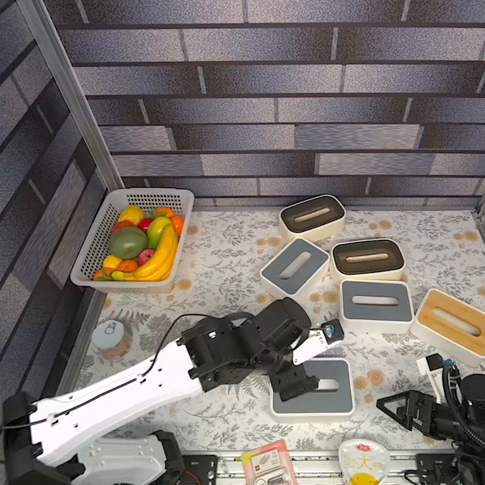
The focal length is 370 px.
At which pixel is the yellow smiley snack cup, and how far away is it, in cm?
(364, 463), 68.9 cm
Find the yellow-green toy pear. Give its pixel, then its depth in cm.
(156, 225), 107.6 cm
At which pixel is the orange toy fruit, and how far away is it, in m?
(177, 222), 1.112 m
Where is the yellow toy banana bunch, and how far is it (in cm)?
(158, 268), 97.6 cm
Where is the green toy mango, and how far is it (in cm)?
(128, 242), 103.0 cm
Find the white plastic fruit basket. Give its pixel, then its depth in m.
(133, 241), 1.041 m
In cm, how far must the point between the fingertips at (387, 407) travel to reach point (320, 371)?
15.9
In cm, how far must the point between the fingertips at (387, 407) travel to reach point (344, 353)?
19.6
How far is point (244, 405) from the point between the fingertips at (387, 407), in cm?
31.5
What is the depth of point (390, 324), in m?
0.914
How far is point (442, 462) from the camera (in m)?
0.763
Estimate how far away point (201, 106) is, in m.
0.998
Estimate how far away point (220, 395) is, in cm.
86.0
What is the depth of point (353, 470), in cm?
68.0
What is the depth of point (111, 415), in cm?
41.9
